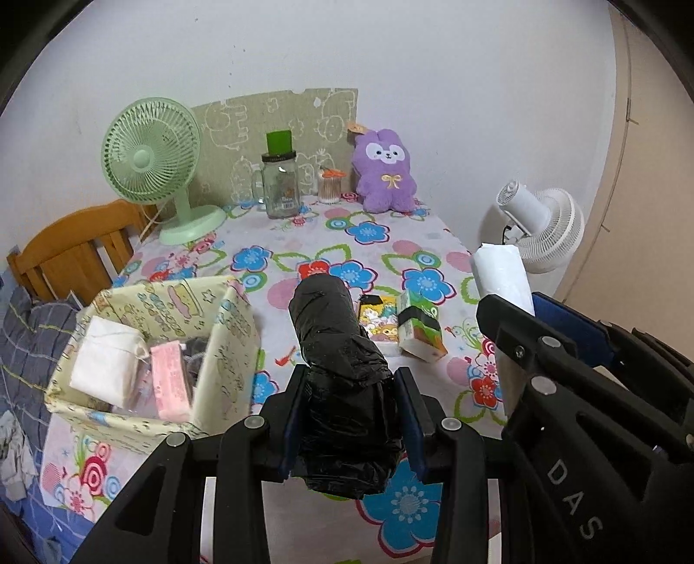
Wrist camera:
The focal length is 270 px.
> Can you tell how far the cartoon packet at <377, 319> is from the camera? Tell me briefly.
About 29.7 cm.
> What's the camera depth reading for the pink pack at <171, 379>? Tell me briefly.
Depth: 21.4 cm.
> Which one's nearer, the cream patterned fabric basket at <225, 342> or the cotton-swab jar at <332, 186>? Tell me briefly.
The cream patterned fabric basket is closest.
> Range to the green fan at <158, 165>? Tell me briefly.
About 32.7 cm from the camera.
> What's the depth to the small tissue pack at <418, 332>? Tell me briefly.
About 25.9 cm.
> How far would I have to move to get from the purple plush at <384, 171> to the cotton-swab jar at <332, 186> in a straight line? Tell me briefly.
Estimated: 12.5 cm.
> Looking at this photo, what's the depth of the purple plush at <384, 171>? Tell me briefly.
About 52.4 cm from the camera.
